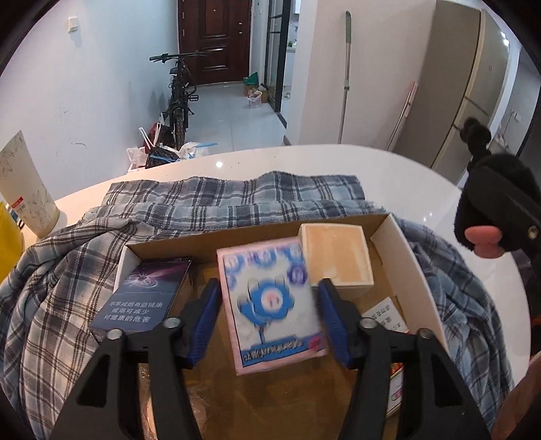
* **nearer item, pixel [342, 62] vs pixel [313, 121]:** pixel [342, 62]
* **straight-line distance pixel [367, 143] to pixel [229, 235]:** 1.7m
* **pixel [268, 62] depth (from camera):** 2.0m
* **farther from viewpoint pixel [333, 124] vs pixel [229, 235]:** pixel [333, 124]
* **pixel [367, 143] depth value:** 1.4m
* **pixel [342, 62] → pixel [313, 121] length:** 0.5m
* **pixel [377, 289]–pixel [268, 62] distance:** 2.8m
